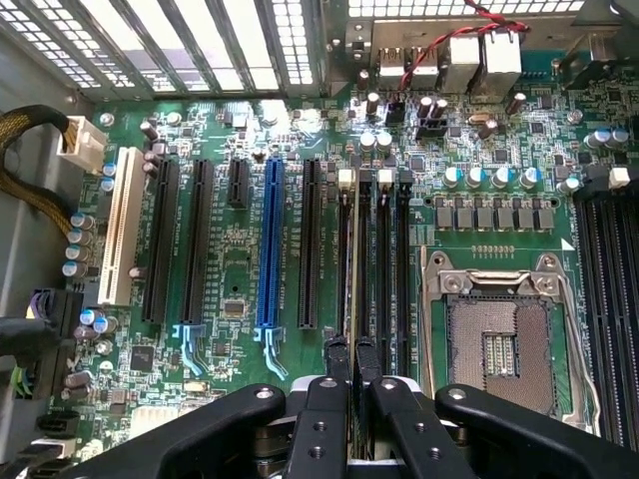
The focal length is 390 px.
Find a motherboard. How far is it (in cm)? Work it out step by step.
Position in the image: (296, 225)
Endpoints: (66, 269), (582, 242)
Size in pixels = sqrt((582 - 66)^2 + (269 - 242)^2) = 517 px
Physical size ≈ 27.0 cm
Distance from the camera = focal length * physical size / size in pixels = 390 * 27.0 / 517 = 20.4 cm
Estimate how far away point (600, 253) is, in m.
0.195
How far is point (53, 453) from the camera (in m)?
0.186
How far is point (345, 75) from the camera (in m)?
0.225
